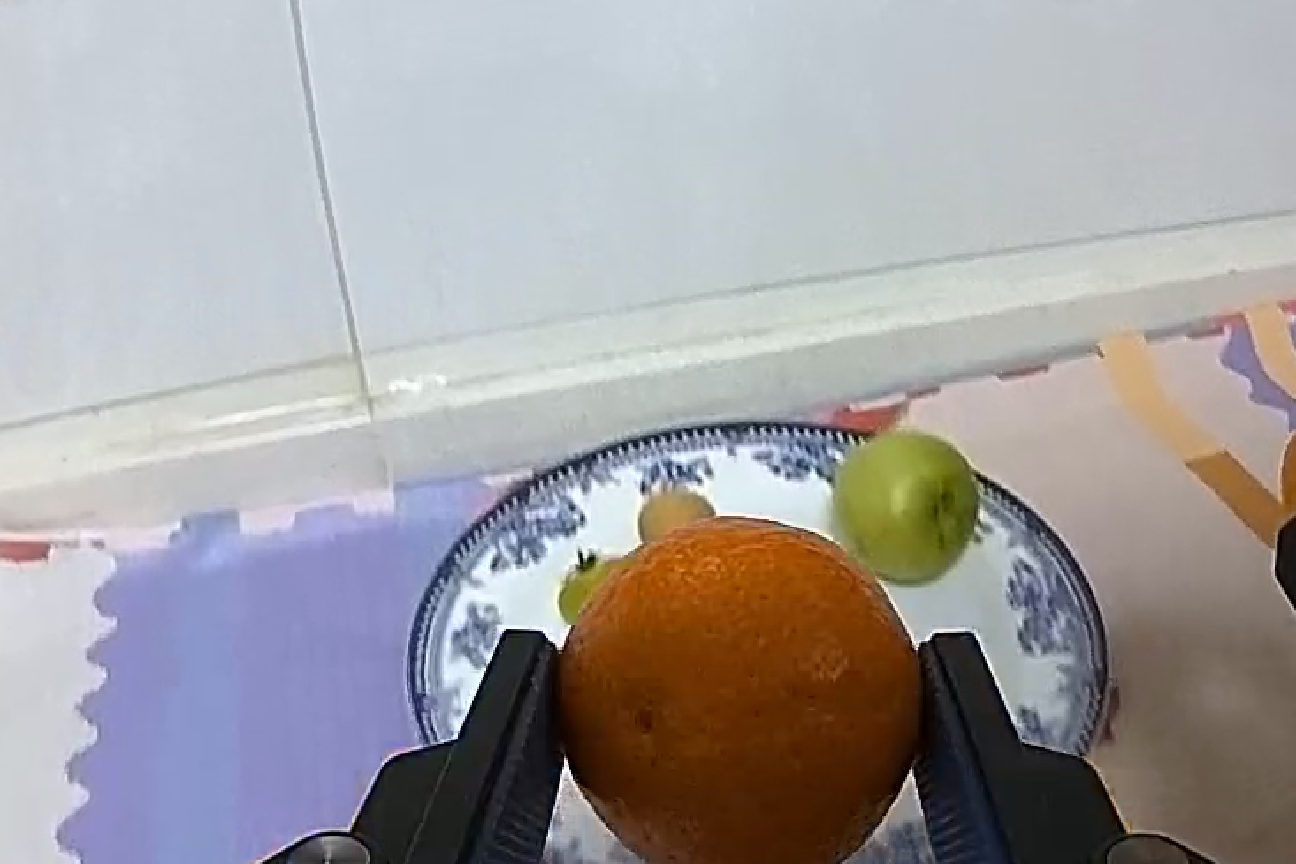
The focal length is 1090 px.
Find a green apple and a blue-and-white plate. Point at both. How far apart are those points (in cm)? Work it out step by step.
Green apple: pixel (909, 504), depth ≈ 34.4 cm
Blue-and-white plate: pixel (1017, 591), depth ≈ 34.7 cm
Gap in the image plane ≈ 4.8 cm
Depth gap = 34.7 − 34.4 = 0.3 cm
Distance = √(gap in the image plane² + depth gap²) = √(4.8² + 0.3²) = 4.8 cm
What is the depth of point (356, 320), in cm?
38.2
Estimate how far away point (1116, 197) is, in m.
0.455
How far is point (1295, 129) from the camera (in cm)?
46.6
